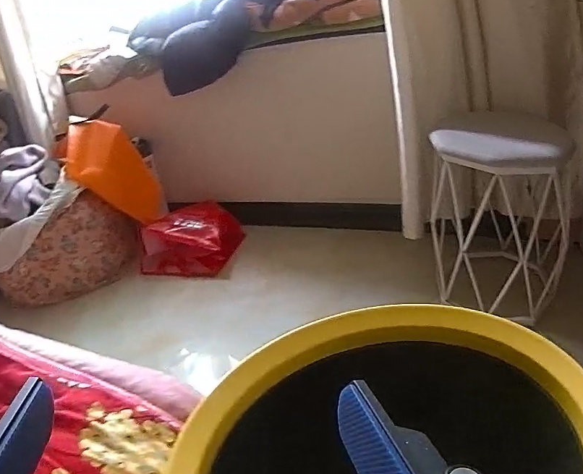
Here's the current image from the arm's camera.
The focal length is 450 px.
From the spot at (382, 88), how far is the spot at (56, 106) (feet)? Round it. 4 feet
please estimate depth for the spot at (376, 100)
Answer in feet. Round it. 4 feet
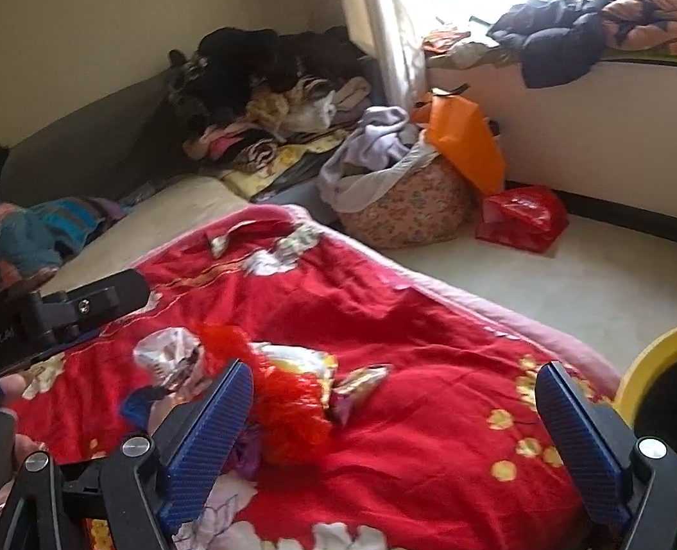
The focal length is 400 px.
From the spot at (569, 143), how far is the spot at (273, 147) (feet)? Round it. 4 feet
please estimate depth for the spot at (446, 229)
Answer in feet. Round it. 5 feet
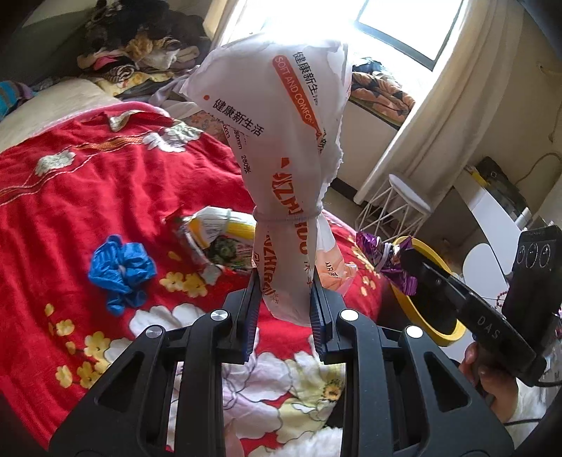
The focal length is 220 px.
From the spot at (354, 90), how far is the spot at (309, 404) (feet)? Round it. 5 feet
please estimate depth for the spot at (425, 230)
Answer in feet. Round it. 4 feet
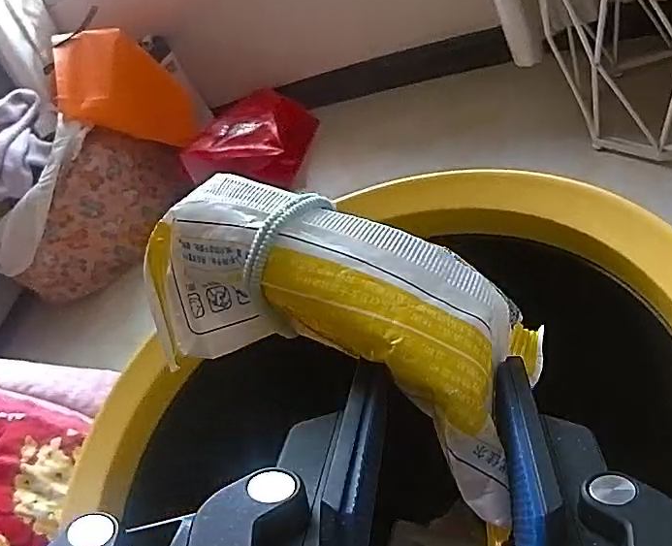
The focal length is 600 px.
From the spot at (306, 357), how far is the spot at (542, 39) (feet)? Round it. 3 feet
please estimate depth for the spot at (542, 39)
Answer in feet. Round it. 3 feet
